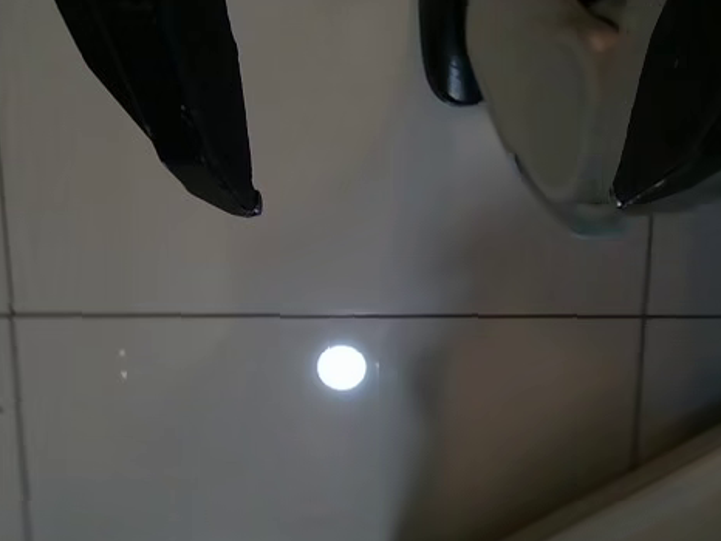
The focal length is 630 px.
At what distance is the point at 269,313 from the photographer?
59.4 centimetres

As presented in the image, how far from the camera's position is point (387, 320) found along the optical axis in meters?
0.605

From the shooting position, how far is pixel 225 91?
9.1 centimetres

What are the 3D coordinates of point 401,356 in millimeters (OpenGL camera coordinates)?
(40, -83, -609)

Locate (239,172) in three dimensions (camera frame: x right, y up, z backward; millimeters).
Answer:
(-20, 16, -103)

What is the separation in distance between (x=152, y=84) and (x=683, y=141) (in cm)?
7.3

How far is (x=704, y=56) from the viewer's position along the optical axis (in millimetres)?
80

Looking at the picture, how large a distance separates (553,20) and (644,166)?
0.479 feet

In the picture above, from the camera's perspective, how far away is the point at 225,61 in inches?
3.51

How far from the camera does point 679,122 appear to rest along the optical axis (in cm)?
8.9

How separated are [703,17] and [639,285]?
607mm

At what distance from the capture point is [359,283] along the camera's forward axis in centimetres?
59.3

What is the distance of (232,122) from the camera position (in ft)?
0.320

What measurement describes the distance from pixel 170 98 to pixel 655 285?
65.0cm

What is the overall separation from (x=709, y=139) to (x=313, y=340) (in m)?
0.531

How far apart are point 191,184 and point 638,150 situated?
0.071 m

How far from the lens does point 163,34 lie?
0.225 ft

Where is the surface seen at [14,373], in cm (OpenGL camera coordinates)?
(-31.9, -9.5, -58.7)
